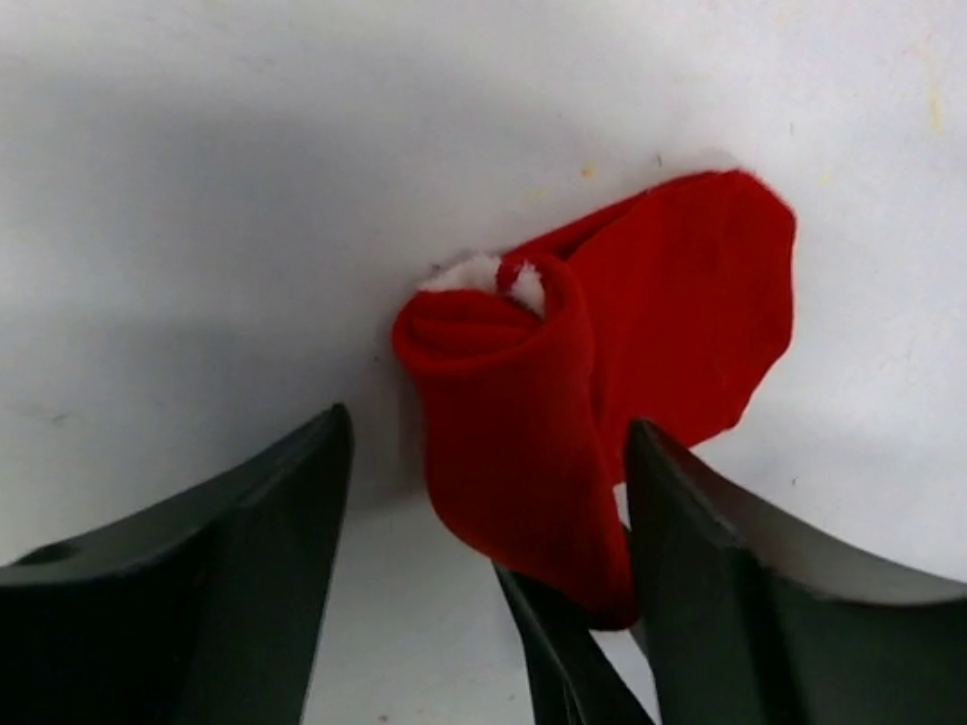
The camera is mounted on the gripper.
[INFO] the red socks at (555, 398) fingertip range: 0.7 inches.
